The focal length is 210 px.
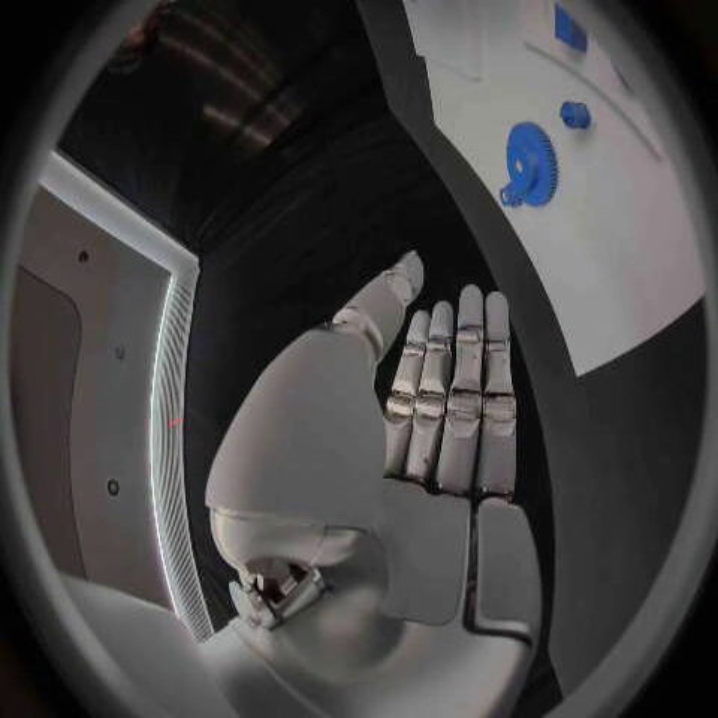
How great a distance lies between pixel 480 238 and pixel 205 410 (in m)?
1.346

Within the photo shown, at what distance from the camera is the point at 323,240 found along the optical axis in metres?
0.838

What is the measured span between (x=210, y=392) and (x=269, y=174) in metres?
1.206

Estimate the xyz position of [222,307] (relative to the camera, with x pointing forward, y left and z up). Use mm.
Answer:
(1067, 851, 259)

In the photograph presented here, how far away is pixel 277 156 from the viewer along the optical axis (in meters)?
1.026

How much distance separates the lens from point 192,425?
0.997m

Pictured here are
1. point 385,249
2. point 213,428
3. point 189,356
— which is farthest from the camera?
point 189,356

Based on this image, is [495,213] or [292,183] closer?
[495,213]

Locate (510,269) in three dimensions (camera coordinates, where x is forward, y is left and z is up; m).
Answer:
(0.220, -0.204, 0.098)

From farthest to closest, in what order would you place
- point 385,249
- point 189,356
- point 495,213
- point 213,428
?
point 189,356 > point 213,428 > point 385,249 > point 495,213

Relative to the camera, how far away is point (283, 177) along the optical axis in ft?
3.610

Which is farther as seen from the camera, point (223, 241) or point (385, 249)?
point (223, 241)

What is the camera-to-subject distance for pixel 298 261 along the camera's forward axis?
2.856 feet

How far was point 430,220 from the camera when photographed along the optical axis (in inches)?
26.48

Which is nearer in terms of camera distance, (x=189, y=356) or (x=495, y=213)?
(x=495, y=213)

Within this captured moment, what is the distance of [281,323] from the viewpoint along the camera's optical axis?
2.737ft

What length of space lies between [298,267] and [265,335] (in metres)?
0.292

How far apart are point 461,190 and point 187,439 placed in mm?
1613

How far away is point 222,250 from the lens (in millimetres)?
1229

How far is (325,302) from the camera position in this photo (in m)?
0.767

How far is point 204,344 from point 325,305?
93.0cm

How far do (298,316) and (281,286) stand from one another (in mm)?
186

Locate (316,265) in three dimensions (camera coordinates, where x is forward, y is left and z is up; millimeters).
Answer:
(822, 188, 324)
